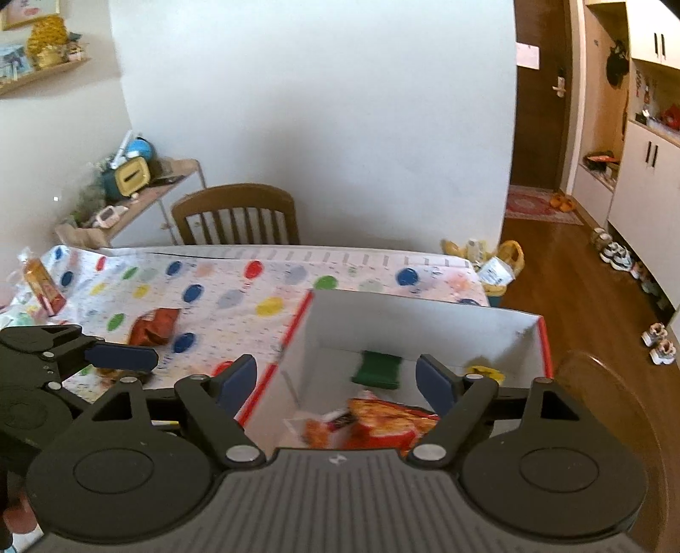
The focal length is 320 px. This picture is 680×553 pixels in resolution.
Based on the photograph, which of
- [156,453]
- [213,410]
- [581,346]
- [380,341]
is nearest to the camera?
[156,453]

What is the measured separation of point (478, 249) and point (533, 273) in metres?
0.683

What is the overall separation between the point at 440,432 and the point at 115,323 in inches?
25.91

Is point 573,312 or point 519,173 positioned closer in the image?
point 573,312

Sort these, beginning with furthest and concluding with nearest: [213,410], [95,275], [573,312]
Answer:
1. [573,312]
2. [95,275]
3. [213,410]

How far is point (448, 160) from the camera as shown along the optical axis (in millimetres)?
1066

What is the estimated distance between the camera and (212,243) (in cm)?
105.6

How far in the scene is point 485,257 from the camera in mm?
1218

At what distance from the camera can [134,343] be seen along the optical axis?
435mm

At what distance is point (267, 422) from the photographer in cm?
29.4

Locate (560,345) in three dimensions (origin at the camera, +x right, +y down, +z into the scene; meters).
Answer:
(1.055, 0.289, 1.208)

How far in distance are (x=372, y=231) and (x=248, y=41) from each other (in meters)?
0.926

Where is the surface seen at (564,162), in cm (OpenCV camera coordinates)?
(203.3, -108.1, 215.6)

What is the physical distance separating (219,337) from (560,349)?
1.439 meters

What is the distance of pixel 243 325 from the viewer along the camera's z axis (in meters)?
0.494

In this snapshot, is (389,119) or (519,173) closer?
(389,119)

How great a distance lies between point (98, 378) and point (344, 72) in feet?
3.674

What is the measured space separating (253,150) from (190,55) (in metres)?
0.510

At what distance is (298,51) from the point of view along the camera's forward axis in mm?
896

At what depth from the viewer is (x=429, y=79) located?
2.918 ft

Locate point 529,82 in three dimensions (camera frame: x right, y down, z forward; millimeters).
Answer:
(1579, -1646, 1854)

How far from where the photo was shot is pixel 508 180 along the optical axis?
3.460ft
